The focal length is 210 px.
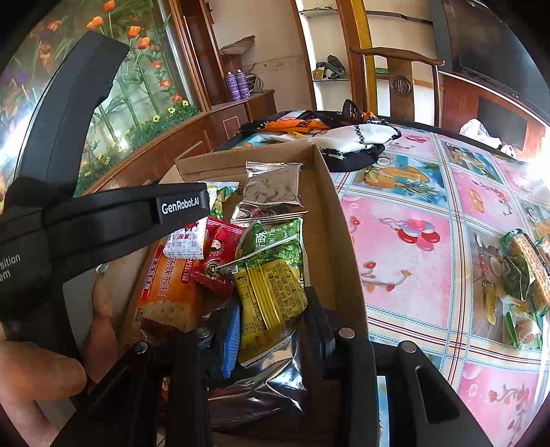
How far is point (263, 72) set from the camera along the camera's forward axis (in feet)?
4.186

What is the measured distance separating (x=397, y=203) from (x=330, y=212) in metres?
0.093

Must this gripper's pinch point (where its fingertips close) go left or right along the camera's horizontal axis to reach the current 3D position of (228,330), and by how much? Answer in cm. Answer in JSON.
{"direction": "left", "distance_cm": 1.9}

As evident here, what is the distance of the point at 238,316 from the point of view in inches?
3.76

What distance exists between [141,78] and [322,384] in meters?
1.353

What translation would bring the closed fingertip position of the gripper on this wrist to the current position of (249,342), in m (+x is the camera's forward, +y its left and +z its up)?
(-0.036, 0.012, -0.014)

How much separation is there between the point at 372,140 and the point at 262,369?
0.324 metres

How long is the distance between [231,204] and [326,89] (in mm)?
1376

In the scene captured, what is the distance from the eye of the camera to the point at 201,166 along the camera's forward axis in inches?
11.06

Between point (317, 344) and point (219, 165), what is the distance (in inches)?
10.46

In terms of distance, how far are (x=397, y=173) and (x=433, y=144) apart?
180 mm

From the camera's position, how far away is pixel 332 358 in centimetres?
6.8

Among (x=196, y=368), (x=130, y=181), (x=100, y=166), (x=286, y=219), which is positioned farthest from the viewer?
(x=130, y=181)

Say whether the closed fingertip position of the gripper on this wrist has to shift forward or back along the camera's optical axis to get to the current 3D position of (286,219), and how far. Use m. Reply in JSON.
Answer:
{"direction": "forward", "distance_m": 0.068}

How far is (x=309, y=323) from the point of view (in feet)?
0.299

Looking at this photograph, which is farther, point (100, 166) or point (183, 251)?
point (100, 166)

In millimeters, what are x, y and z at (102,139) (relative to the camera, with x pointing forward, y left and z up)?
(669, 787, 459)

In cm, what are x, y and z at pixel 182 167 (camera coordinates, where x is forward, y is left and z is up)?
(28.3, 13.2, 10.4)

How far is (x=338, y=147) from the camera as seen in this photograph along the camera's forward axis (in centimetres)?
25.2

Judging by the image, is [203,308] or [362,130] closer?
[203,308]

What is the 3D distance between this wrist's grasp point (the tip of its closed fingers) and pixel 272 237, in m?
0.039

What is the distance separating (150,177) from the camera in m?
0.904

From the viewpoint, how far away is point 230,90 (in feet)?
3.796

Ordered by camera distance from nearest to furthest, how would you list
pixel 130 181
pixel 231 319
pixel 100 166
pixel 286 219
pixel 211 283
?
pixel 231 319 → pixel 211 283 → pixel 286 219 → pixel 100 166 → pixel 130 181

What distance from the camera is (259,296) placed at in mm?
105

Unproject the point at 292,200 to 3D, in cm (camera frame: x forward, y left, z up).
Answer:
(19.1, -1.9, 3.4)

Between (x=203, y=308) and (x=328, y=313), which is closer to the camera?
(x=328, y=313)
